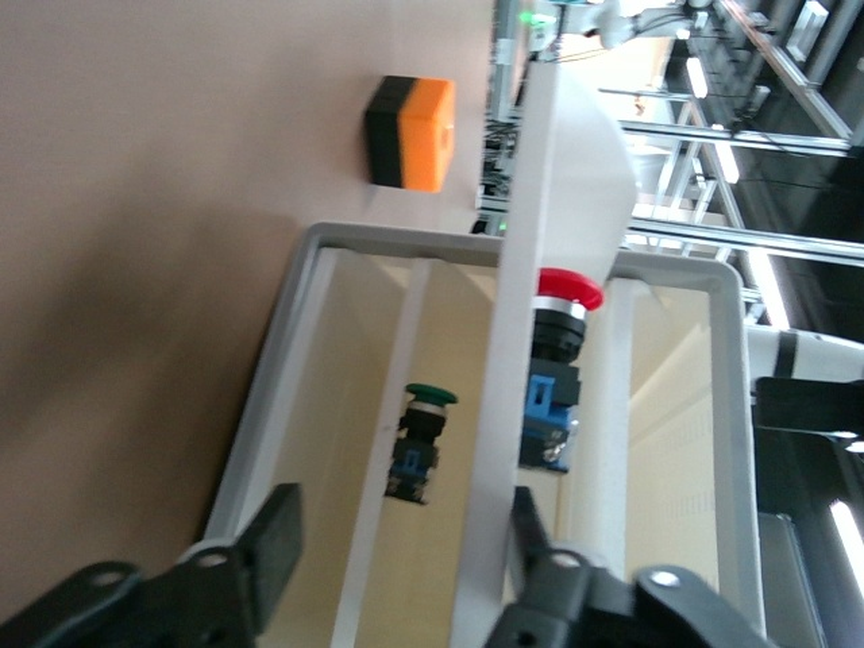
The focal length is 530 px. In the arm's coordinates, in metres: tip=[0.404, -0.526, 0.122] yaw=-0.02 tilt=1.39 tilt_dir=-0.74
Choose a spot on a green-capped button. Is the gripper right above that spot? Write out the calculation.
Green-capped button: at (421, 444)
Where the gripper would land: (48, 447)
Offset right in the picture ≈ 0.116 m
Offset up in the picture ≈ -0.143 m
Picture right, in the arm's axes = (cos(yaw), sin(yaw)) = (cos(-0.02), sin(-0.02)) = (1.000, -0.020)
Picture up, in the arm's axes = (-sin(yaw), cos(yaw)) = (0.020, 1.000)
Move = offset right · picture right + offset up · picture up = 0.116 · (1.000, -0.020) + (-0.143) · (0.020, 1.000) = (0.113, -0.145) m
Goal = tip + move = (0.404, -0.526) + (0.113, -0.145) = (0.517, -0.671) m
Distance to move = √(0.113² + (-0.145)²) = 0.184 m
Lined up (within 0.02 m)? 0.184 ≥ 0.02, so no
